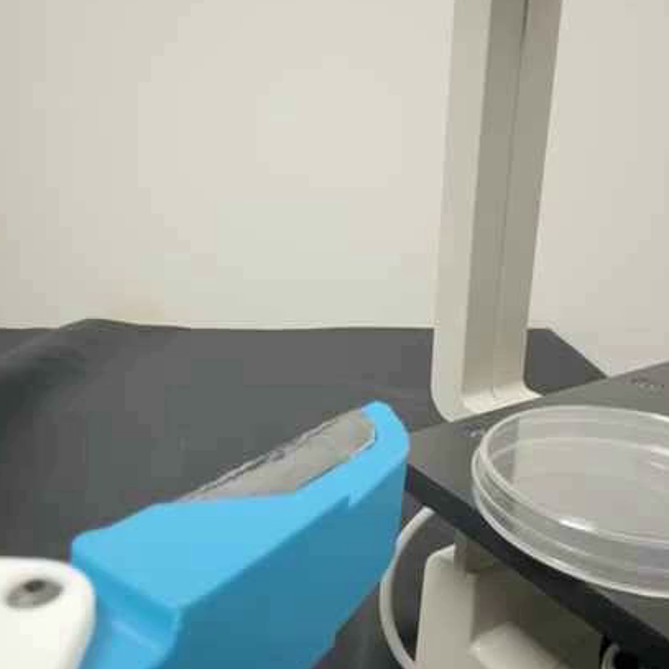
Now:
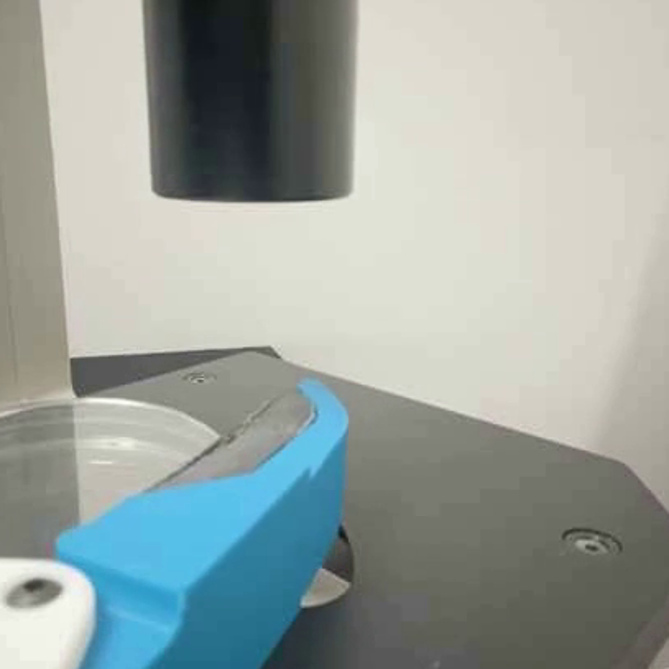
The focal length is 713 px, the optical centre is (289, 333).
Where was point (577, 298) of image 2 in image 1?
out of view
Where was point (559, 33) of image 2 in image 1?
out of view
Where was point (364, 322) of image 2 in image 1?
out of view
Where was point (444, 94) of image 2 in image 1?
out of view
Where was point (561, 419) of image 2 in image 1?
out of view
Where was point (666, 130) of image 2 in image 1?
out of view
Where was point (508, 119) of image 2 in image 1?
out of view
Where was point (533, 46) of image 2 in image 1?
out of view
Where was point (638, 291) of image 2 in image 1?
out of view
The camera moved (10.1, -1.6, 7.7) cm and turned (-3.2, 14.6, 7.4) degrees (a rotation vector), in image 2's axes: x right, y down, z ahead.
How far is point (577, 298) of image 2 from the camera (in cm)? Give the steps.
In image 1: out of view, so can't triangulate
Depth by eye ≈ 52.6 cm
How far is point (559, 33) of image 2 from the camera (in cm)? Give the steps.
In image 1: out of view, so can't triangulate
Depth by eye ≈ 49.9 cm
